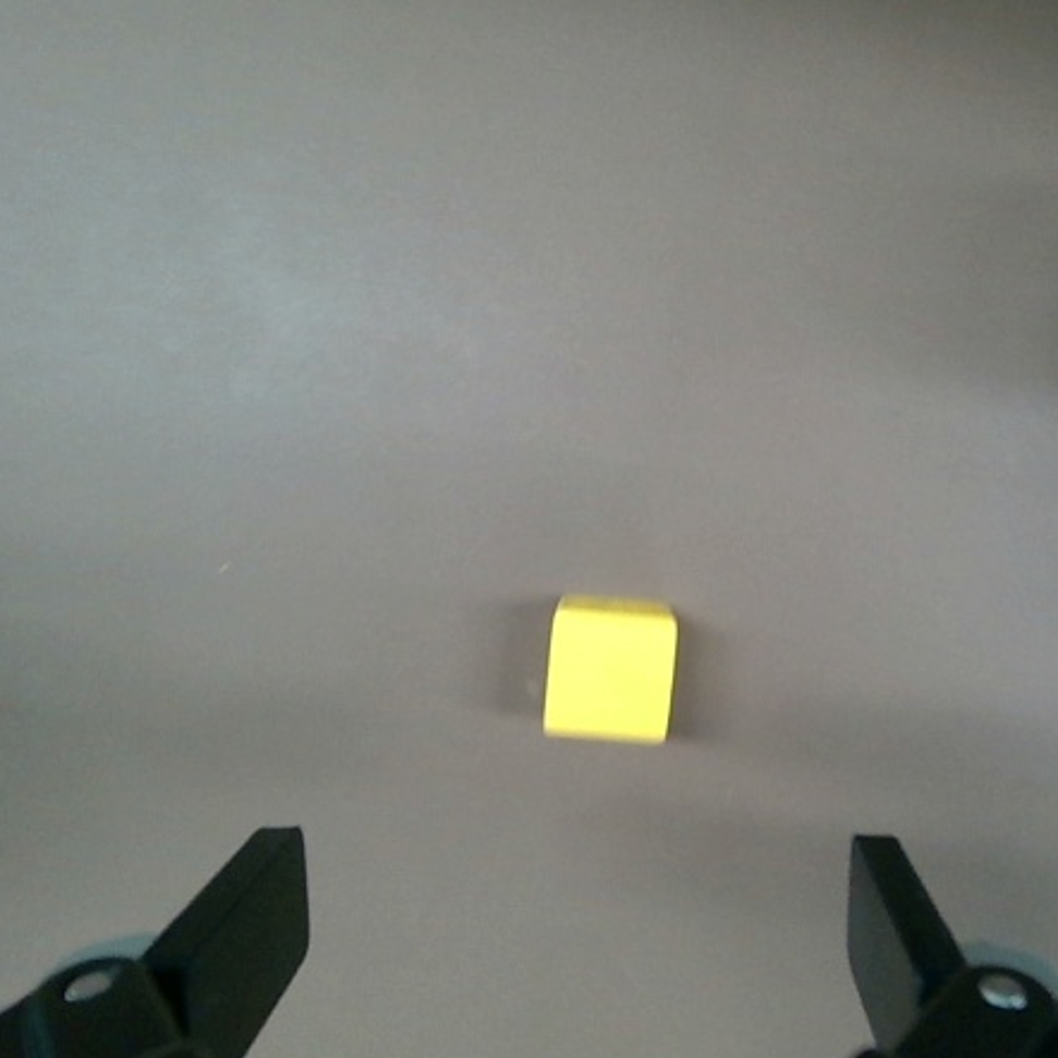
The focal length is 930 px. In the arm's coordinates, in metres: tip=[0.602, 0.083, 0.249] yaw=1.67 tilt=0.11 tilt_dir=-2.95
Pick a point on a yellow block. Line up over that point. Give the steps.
Yellow block: at (611, 647)
Where the gripper would land: (622, 667)
Offset right in the image ≈ -0.004 m
Offset up in the image ≈ 0.008 m
Image right, in the arm's axes = (cos(yaw), sin(yaw)) = (cos(1.67), sin(1.67)) = (-0.099, 0.995)
Image up, in the arm's axes = (-sin(yaw), cos(yaw)) = (-0.995, -0.099)
Move = offset right × image right + offset up × image up = -0.004 × (-0.099, 0.995) + 0.008 × (-0.995, -0.099) = (-0.008, -0.005) m
New position = tip + move = (0.602, 0.083) + (-0.008, -0.005) = (0.594, 0.078) m
Length of the move = √((-0.008)² + (-0.005)²) = 0.009 m
Lined up before the move (within 0.02 m)? 0.009 < 0.02, so yes
